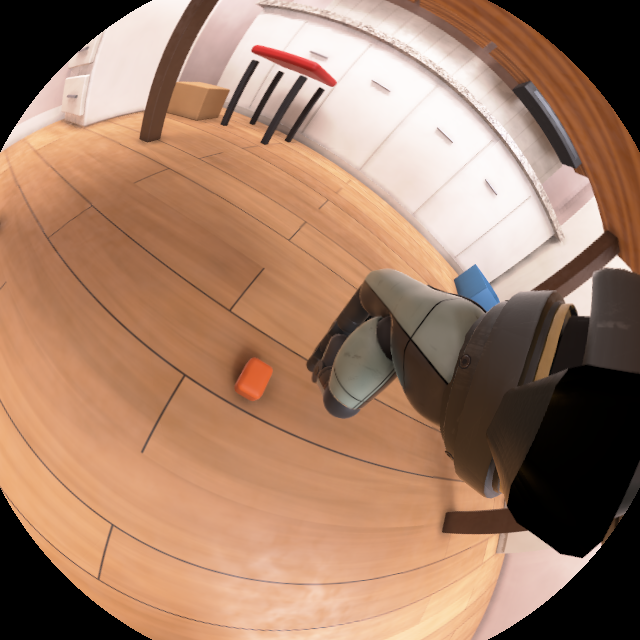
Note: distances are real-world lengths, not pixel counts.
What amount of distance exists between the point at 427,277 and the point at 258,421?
2.888 feet

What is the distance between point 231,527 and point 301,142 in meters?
1.576

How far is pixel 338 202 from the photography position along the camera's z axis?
743 mm

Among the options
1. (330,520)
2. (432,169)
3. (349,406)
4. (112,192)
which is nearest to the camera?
(349,406)

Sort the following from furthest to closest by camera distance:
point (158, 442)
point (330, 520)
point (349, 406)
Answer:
point (330, 520)
point (158, 442)
point (349, 406)

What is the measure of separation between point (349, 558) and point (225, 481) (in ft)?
0.811

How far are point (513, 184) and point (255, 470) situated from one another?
169.1 centimetres

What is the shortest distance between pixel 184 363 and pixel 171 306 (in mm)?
88

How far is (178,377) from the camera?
0.757 ft

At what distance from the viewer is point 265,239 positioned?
43.4 centimetres

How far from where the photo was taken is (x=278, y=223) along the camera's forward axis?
1.590ft

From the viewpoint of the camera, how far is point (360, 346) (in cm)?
9.1

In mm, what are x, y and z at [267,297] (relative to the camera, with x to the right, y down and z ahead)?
(-91, -39, 367)

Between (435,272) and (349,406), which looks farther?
(435,272)

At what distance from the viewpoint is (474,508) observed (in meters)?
0.375

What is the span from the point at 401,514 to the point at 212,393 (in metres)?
0.408

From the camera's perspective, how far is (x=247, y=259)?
0.382 m

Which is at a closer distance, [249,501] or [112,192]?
[249,501]

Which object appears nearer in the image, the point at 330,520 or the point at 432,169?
the point at 330,520

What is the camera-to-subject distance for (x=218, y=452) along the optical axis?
213 mm

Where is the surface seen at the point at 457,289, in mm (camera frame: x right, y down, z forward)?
(793, -176, 1076)

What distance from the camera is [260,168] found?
1.935ft

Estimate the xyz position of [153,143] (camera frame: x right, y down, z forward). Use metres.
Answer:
(-0.540, -0.572, 0.387)
